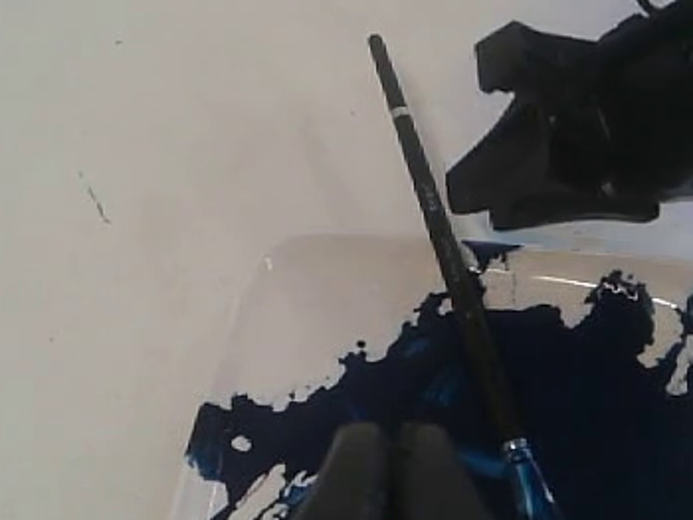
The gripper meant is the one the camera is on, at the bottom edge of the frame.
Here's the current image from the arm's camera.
Compute the distance from the fingertips to the paint-smeared plate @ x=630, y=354. Answer in mm. Answer in JSON.

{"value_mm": 344}

